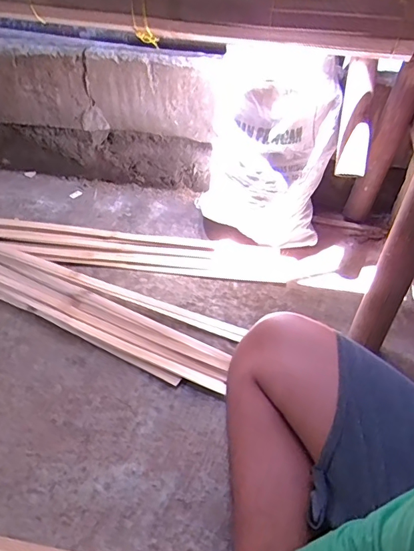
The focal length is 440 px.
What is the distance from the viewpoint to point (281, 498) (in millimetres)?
507

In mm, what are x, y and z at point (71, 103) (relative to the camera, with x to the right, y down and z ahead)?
(-334, -425, 1090)

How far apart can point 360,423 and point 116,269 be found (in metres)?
0.65

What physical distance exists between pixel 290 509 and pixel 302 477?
36mm

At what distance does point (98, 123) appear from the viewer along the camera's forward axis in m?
1.12

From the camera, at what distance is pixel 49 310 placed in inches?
35.05

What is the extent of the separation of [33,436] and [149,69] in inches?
31.16

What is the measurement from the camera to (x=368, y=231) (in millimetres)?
1157

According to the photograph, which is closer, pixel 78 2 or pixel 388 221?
pixel 78 2

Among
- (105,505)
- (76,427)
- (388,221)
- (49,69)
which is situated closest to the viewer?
(105,505)

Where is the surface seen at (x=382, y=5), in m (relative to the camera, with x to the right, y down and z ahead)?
(0.265, -0.410, 0.670)

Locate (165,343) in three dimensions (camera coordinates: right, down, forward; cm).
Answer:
(-7.8, 12.8, 83.7)

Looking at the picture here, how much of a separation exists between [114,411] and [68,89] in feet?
2.53

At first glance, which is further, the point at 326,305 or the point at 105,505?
the point at 326,305

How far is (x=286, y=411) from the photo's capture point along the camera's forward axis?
0.54 meters

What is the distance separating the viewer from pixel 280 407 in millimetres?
545

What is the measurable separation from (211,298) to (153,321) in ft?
0.46

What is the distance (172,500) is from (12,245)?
662 mm

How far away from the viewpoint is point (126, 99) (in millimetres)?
1061

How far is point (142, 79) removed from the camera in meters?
1.02

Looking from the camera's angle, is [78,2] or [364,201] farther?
[364,201]

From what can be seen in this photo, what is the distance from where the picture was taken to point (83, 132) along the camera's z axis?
3.751 ft

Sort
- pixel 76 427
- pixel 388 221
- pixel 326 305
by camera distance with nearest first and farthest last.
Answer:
pixel 76 427 → pixel 326 305 → pixel 388 221
